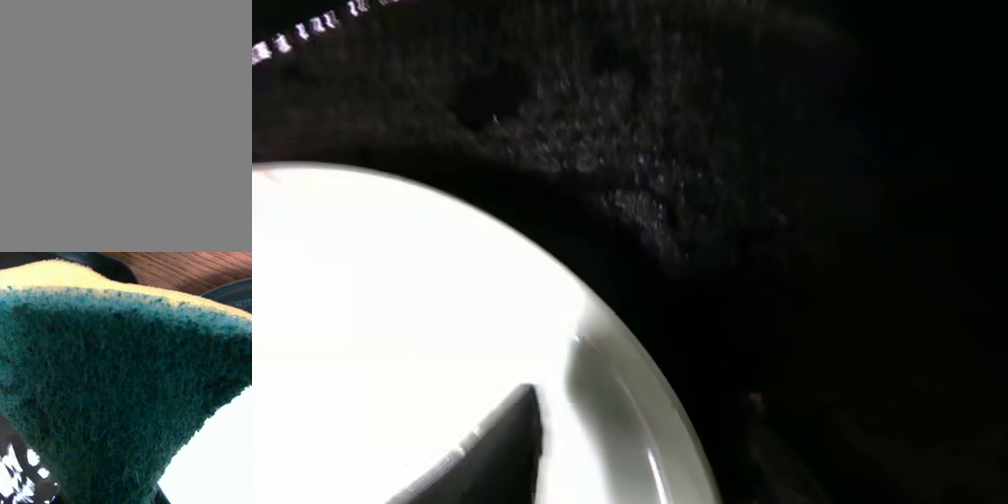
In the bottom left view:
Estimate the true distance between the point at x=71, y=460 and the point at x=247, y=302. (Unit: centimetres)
24 centimetres
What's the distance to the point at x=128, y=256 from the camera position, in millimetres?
224 millimetres
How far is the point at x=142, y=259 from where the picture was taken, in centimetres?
23 centimetres
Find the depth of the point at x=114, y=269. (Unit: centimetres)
20 centimetres
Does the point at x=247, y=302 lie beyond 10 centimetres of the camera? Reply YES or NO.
YES
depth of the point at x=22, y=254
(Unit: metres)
0.20 metres
